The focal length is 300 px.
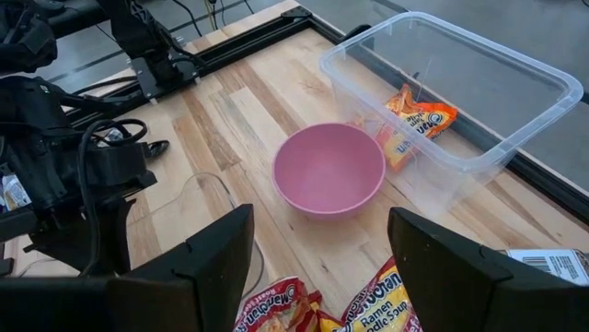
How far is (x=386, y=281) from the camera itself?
1.037 ft

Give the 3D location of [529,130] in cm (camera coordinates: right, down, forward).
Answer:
(23.3, -3.7, 29.5)

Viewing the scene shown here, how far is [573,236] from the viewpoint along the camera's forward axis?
0.363 metres

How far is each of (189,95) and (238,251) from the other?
0.642m

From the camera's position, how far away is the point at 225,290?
7.6 centimetres

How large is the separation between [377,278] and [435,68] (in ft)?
1.105

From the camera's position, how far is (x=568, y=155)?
57.64 inches

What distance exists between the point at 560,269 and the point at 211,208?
441 mm

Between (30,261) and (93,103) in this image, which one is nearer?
(30,261)

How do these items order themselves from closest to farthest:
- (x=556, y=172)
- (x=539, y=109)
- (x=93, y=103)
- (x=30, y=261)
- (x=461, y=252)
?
(x=461, y=252) < (x=539, y=109) < (x=556, y=172) < (x=30, y=261) < (x=93, y=103)

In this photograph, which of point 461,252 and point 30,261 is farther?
point 30,261

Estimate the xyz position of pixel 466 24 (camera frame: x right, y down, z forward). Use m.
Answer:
(1.299, -1.082, 2.254)

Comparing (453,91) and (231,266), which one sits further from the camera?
(453,91)

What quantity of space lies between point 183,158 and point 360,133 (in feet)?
1.057

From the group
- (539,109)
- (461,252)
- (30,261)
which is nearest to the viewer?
(461,252)

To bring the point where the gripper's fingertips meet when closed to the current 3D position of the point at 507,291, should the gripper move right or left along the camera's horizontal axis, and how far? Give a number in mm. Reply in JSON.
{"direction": "right", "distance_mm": 29}

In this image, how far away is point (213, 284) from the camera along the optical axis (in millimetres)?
68

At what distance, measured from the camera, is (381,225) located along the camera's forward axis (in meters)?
0.411

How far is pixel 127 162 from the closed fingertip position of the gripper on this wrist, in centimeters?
23.5

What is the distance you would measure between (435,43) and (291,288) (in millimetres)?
398

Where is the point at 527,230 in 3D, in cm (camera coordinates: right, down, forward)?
(29.5, 7.9, 37.6)

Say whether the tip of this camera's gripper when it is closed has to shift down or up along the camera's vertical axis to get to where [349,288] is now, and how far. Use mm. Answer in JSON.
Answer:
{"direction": "down", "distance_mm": 130}

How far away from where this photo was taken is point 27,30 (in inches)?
10.39

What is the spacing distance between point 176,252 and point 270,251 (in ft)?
1.173

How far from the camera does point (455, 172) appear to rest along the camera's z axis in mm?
288

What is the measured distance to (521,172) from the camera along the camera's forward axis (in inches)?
16.47

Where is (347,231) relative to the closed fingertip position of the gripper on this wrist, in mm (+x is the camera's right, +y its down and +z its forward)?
(62, 70, 304)
